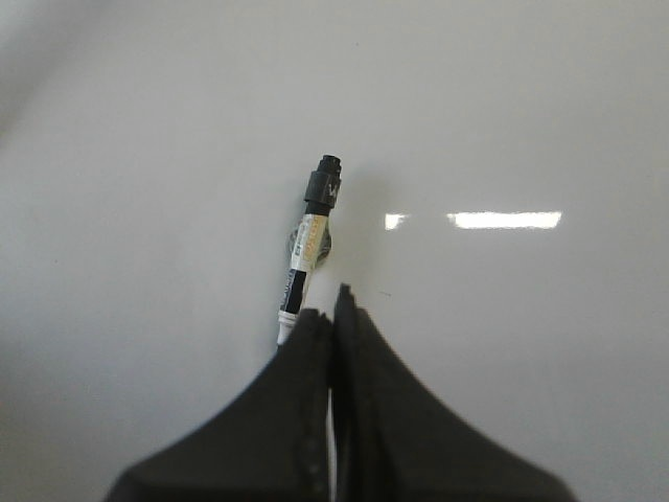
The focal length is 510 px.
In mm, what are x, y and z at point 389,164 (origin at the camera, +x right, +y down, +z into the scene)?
(39, -46, 372)

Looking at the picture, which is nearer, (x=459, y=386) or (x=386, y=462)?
(x=386, y=462)

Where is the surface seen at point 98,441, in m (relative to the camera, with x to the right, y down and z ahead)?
(-0.165, 0.149, 0.361)

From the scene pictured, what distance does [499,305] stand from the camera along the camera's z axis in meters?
0.355

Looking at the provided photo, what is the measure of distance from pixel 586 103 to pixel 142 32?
332 mm

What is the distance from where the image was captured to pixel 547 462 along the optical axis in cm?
34.2

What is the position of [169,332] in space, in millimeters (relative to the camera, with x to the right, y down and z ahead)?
(-118, 74, 366)

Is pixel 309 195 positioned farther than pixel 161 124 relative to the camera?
No

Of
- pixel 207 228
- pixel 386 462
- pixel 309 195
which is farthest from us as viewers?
pixel 207 228

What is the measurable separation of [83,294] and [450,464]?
36.8 cm

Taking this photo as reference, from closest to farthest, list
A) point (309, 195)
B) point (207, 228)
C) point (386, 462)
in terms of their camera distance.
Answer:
point (386, 462) < point (309, 195) < point (207, 228)

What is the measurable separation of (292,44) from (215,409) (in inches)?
10.63

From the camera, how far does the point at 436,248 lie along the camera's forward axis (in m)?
0.362

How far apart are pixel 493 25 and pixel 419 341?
0.773 feet

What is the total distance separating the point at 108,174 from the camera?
1.253 feet

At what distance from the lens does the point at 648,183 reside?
0.359m

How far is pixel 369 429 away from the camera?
0.244 ft

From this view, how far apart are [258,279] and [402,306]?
0.104 meters

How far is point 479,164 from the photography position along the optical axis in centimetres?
36.8

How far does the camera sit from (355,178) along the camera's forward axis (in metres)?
0.372

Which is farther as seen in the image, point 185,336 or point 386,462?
point 185,336

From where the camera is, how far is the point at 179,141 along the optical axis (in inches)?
15.03

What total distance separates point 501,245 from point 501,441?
0.132m
